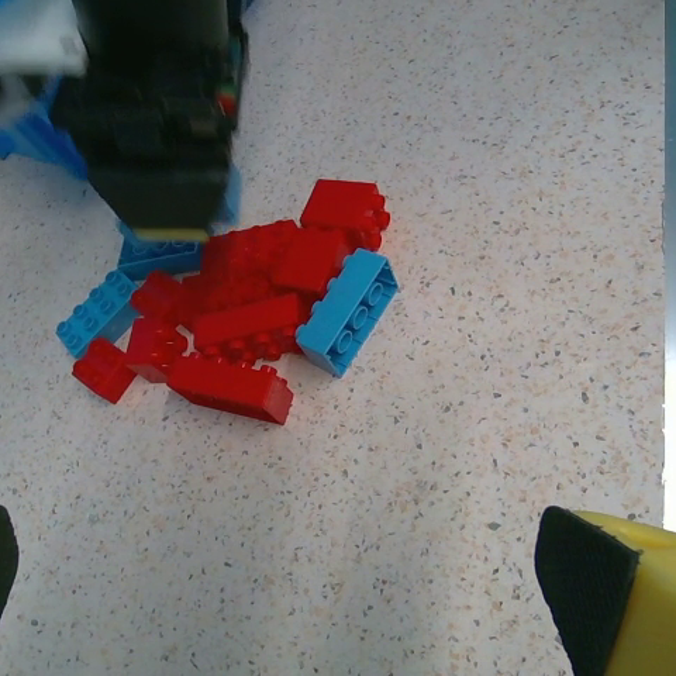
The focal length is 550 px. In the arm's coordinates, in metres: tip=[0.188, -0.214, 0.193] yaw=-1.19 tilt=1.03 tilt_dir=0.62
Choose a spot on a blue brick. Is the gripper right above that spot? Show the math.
Blue brick: pixel (348, 313)
Spot straight below the gripper: (431, 606)
Gap right in the picture ≈ -0.019 m
Gap up in the picture ≈ 0.136 m
Picture right, in the arm's axes = (cos(yaw), sin(yaw)) = (cos(-1.19), sin(-1.19)) = (0.372, -0.928)
Picture up, in the arm's axes = (-sin(yaw), cos(yaw)) = (0.928, 0.372)
Move = gap right * picture right + gap up * picture up = -0.019 * (0.372, -0.928) + 0.136 * (0.928, 0.372) = (0.119, 0.068) m
Goal = tip + move = (0.188, -0.214) + (0.119, 0.068) = (0.307, -0.146) m
Length of the move = sqrt(0.119^2 + 0.068^2) = 0.137 m
Lined up (within 0.02 m)? 0.137 >= 0.02, so no
